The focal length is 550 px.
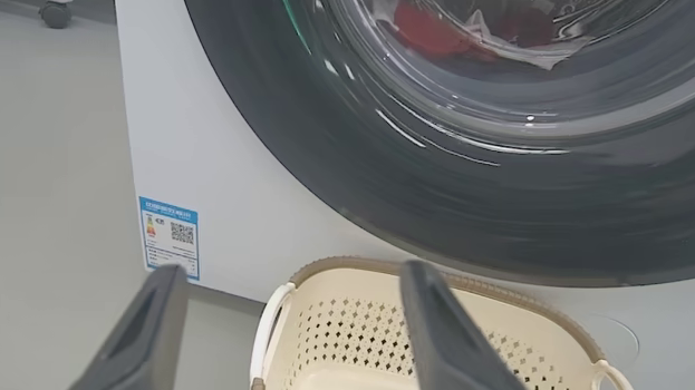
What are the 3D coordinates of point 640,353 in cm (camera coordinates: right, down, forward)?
(28.5, 15.5, 55.5)

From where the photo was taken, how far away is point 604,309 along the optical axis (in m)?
0.53

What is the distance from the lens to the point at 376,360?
22.82 inches

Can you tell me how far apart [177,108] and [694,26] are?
15.56 inches

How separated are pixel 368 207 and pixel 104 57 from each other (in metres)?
0.68

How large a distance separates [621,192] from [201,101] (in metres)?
0.34

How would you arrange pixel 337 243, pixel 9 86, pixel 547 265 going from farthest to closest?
pixel 9 86 > pixel 337 243 > pixel 547 265

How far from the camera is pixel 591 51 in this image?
43.0 cm

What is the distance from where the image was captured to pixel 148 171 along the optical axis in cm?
53.2

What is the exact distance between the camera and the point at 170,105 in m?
0.48

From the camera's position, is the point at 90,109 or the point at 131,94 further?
the point at 90,109

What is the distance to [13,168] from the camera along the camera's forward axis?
0.65 meters

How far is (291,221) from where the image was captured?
0.54 metres

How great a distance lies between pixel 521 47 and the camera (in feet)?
1.46

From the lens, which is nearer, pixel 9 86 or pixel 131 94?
pixel 131 94

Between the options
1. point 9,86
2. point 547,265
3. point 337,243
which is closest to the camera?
point 547,265

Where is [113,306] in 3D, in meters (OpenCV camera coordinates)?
(-0.245, 0.118, 0.548)

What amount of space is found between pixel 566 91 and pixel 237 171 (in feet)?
0.93

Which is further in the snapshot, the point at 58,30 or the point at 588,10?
the point at 58,30

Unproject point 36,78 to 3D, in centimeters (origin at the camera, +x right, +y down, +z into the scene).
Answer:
(-48.2, -18.3, 80.8)

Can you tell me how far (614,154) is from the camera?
41.2 centimetres

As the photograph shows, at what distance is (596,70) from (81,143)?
626mm

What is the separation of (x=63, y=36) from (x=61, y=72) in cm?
12.9
